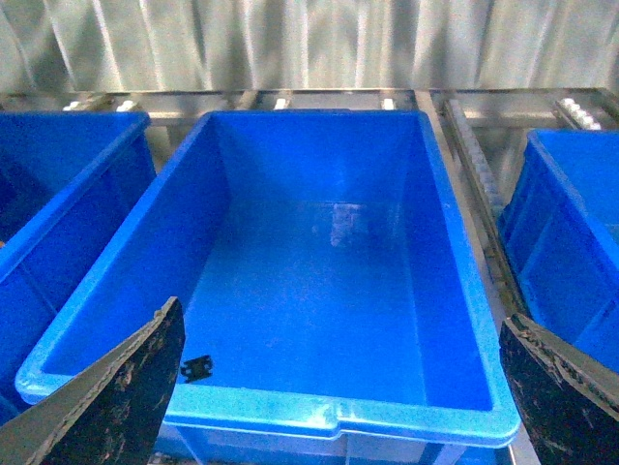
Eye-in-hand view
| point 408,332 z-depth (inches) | 19 |
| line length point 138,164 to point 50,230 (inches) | 9 |
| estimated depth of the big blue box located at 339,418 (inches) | 9 |
